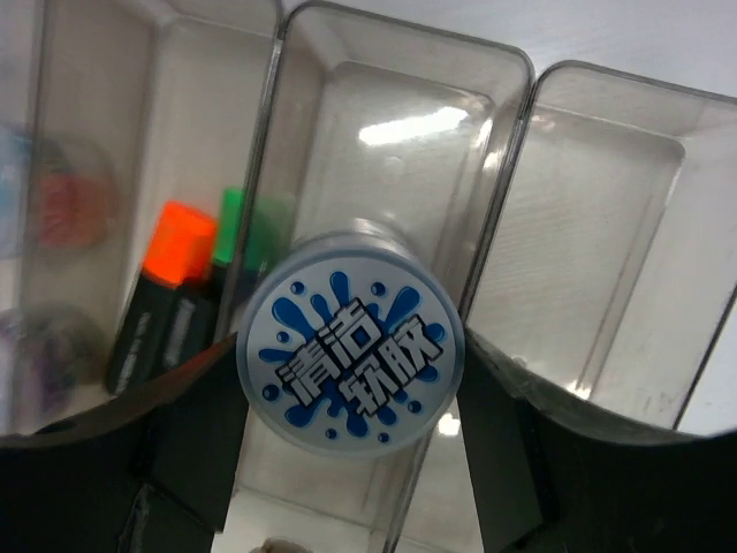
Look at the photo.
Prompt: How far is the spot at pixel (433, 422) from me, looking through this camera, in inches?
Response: 5.0 in, roughly.

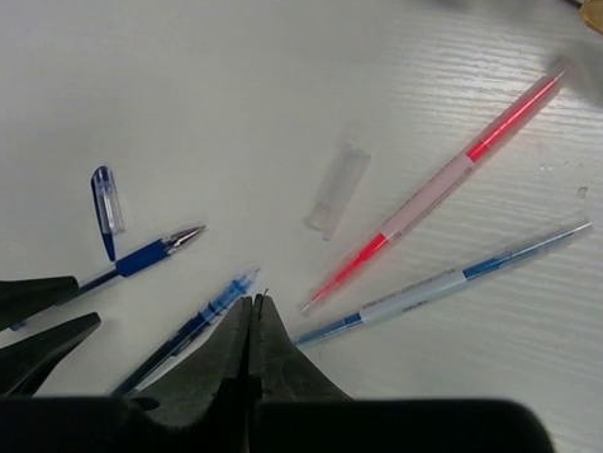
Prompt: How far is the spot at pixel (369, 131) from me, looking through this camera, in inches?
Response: 9.2 in, roughly.

